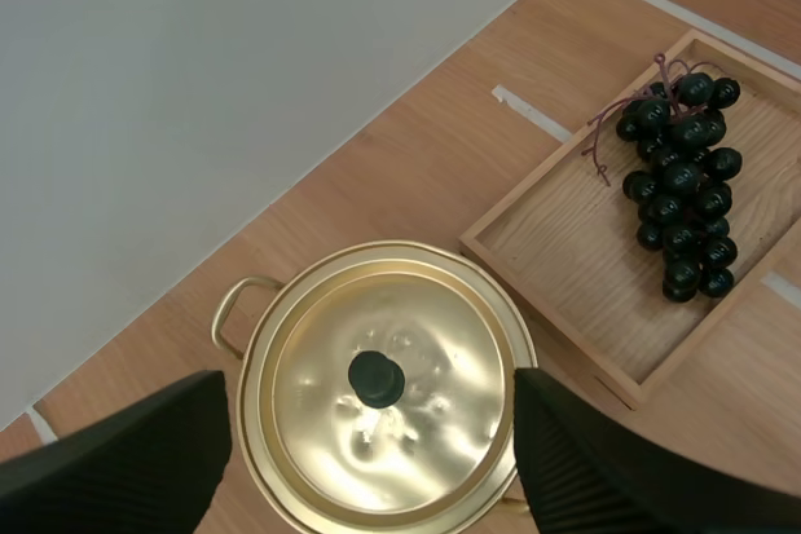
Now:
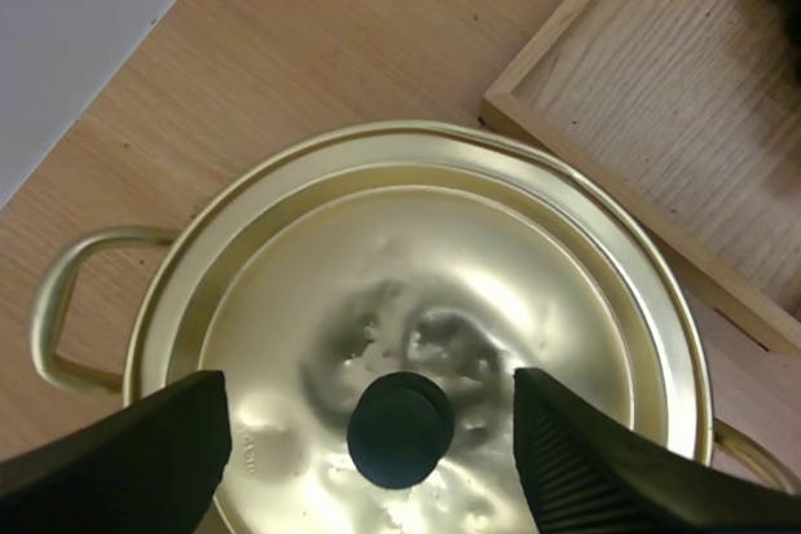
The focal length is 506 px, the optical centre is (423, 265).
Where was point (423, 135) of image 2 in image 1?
[411, 248]
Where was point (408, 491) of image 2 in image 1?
[376, 417]
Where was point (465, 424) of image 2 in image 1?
[411, 387]
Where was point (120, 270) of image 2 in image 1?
[240, 319]
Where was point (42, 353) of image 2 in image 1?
[215, 328]
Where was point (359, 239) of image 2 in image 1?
[373, 295]
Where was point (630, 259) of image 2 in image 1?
[506, 316]
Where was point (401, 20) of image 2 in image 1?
[423, 196]
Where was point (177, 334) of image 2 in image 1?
[277, 332]
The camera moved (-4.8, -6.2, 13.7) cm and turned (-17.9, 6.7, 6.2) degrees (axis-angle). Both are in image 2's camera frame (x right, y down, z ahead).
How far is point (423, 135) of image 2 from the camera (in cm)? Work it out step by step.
Same point in image 1: (411, 248)
Lens distortion: small
With the camera's turn undone = (411, 248) rotated by (17.9, -6.7, -6.2) degrees = (337, 87)
Disparity in x = 337 - 423 = -86 px
Pixels from centre = 337 - 423 = -86 px
Depth = (focal length * move right - pixels from centre * move ahead) / disparity = (506 * (-4.8) - (-86) * 13.7) / (-86) = (-2428.8 - (-1178.2)) / (-86) = -1250.6 / (-86) = 14.5 cm
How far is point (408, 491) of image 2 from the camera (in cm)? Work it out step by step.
Same point in image 1: (376, 417)
Lens distortion: small
With the camera's turn undone = (376, 417) rotated by (17.9, -6.7, -6.2) degrees = (326, 263)
Disparity in y = 263 - 491 = -228 px
Pixels from centre = 263 - 265 = -2 px
Depth = (focal length * move down - pixels from centre * move ahead) / disparity = (506 * (-6.2) - (-2) * 13.7) / (-228) = (-3137.2 - (-27.4)) / (-228) = -3109.8 / (-228) = 13.6 cm
